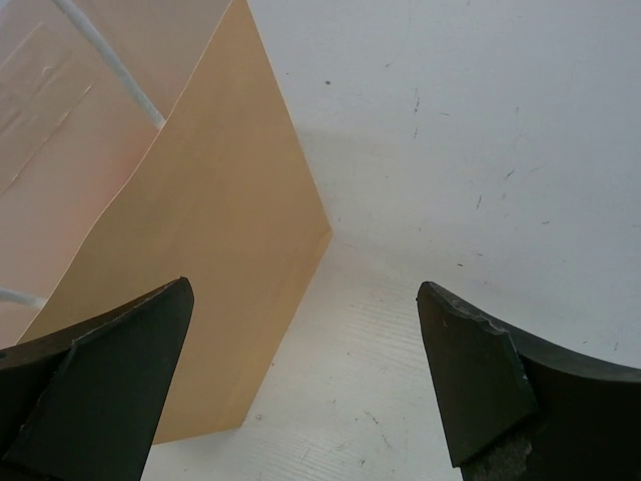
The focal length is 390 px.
With the point at (122, 383) as zero, what's the depth of the point at (440, 425)? No need to be exact. Write numbers in words. twenty-three centimetres
With the point at (229, 191) as zero, what's the depth of the point at (373, 396)? No need to be exact. Write numbers in words. fifteen centimetres
With the point at (3, 232) as zero, what's the depth of the point at (602, 223)? No need to be exact. Write numbers in words. fourteen centimetres
How far from the camera would you say the point at (390, 175) is? No need to be exact. Write numbers in words. forty-two centimetres
Between the point at (122, 383) and the point at (229, 191), how far is it? No need to be exact. Write numbers in words. twelve centimetres
